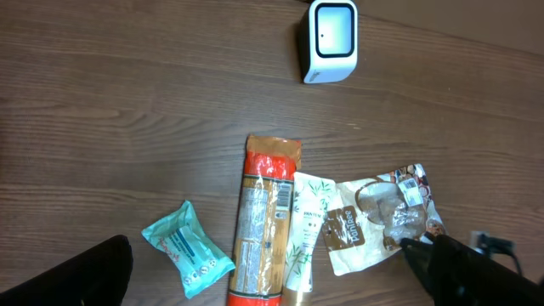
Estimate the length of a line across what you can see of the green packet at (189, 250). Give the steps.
True span ≈ 12.5 cm
Edge pixels: (165, 216), (212, 283)
Span in pixels = √((212 − 165)² + (283 − 216)²) = 82 px
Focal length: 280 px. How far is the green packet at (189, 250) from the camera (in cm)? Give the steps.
Distance from the camera = focal length × true span / span in pixels = 280 × 12.5 / 82 = 42.7 cm
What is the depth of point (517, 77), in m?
0.658
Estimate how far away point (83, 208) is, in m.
0.411
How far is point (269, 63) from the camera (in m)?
0.509
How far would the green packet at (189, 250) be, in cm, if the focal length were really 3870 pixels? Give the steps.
Distance from the camera = focal length × true span / span in pixels = 3870 × 12.5 / 82 = 589.9 cm
